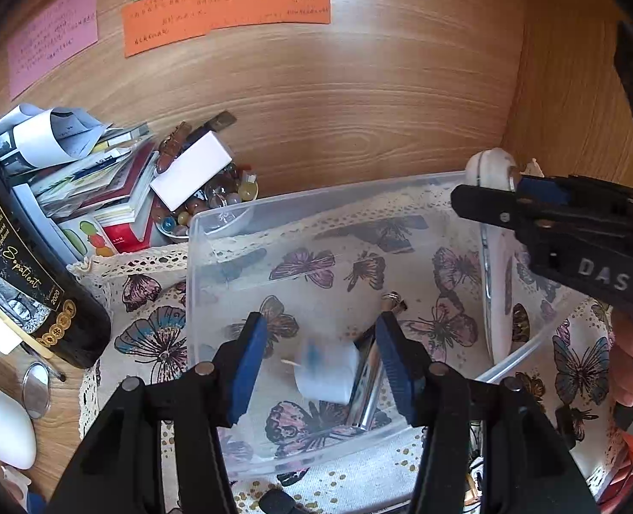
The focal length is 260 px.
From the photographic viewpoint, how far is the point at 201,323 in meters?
0.122

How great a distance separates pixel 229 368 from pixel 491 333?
161 millimetres

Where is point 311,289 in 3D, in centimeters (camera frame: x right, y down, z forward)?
(-0.4, 2.7, 21.5)

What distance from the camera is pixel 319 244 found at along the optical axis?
0.819ft

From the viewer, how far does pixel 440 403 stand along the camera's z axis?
60 mm

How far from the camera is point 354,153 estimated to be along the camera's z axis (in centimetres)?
31.0

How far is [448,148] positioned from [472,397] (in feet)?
1.233

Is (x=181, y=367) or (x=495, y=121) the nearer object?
(x=181, y=367)

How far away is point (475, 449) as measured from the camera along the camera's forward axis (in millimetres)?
120

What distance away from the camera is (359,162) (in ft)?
1.053

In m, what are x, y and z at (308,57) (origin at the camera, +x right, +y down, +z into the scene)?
(-0.009, -0.204, 0.213)

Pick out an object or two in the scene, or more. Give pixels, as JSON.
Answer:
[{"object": "dark wine bottle", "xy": [27, 292]}, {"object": "clear plastic bin", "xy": [202, 275]}, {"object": "bench", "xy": [6, 374]}, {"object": "white travel adaptor", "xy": [326, 374]}]

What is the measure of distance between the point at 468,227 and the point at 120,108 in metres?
0.407

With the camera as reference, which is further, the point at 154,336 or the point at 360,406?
the point at 154,336

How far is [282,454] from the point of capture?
12.7cm

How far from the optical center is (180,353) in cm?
16.8

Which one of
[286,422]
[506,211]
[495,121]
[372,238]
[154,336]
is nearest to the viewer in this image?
[506,211]

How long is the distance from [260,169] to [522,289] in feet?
1.041
